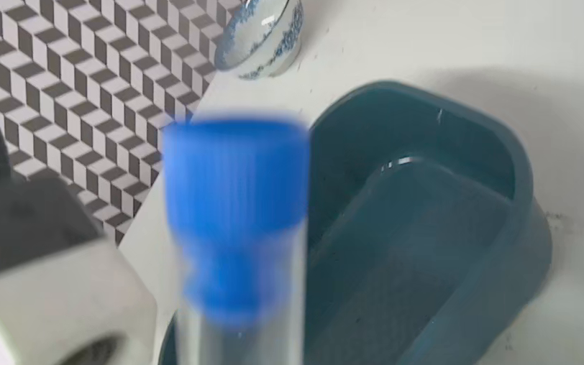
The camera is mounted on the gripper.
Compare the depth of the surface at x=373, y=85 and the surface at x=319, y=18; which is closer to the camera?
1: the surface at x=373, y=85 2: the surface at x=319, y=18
1
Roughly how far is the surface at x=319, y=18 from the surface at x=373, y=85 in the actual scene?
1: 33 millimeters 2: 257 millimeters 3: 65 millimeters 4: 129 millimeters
2
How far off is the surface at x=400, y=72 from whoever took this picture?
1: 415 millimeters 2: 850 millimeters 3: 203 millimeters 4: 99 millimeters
1
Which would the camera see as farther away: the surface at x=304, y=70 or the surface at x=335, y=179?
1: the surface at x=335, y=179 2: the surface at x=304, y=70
2
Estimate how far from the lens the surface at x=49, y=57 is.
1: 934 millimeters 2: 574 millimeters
2
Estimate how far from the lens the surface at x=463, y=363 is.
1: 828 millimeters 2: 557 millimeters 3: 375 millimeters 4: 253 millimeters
4
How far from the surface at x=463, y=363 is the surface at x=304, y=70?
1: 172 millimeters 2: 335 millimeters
2
